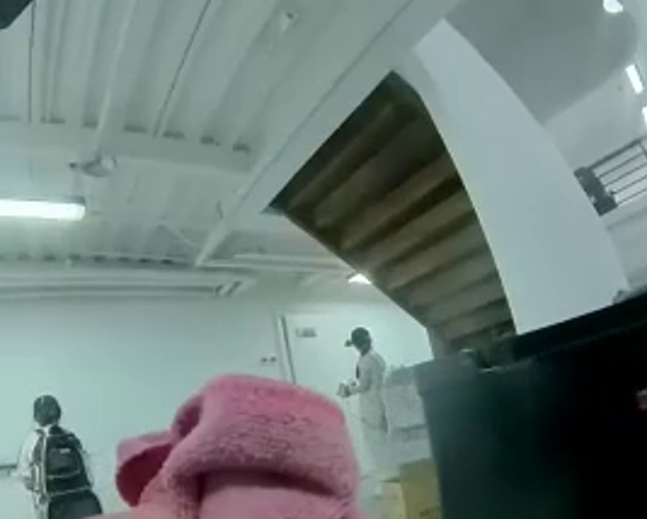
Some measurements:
What distance separates the surface at (209, 364) from the surface at (335, 251)?
(A) 1.68 m
(B) 0.98 m
A
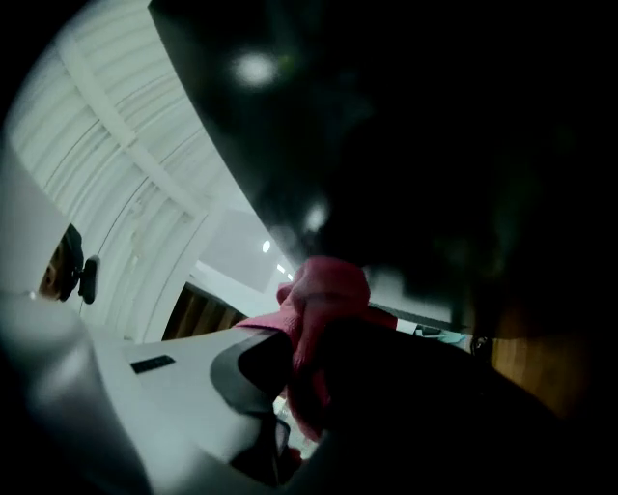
What distance separates the surface at (189, 301) from the surface at (180, 245)?
(A) 0.72 m
(B) 2.36 m
(C) 4.27 m
(D) 1.31 m
A
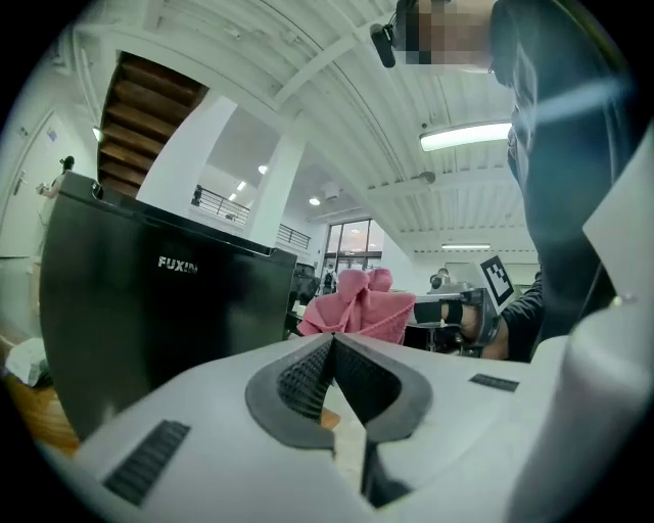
What distance separates the surface at (346, 145) from the surface at (286, 179)?
(A) 1.12 m
(B) 1.62 m
A
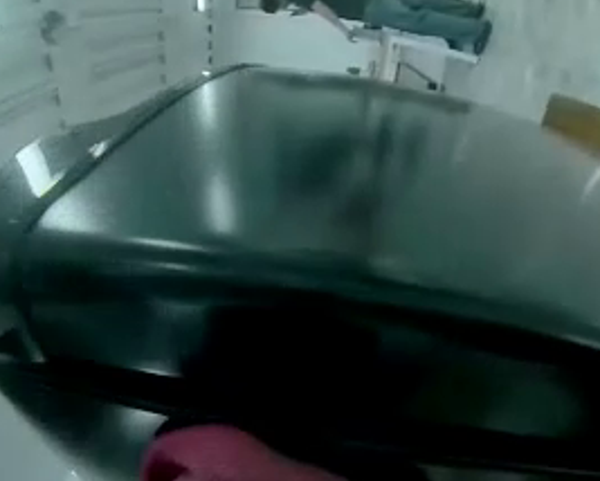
What distance separates the surface at (43, 111) from the surface at (77, 52)?
(A) 0.11 m
(B) 0.18 m
(C) 0.47 m
(D) 0.29 m
C
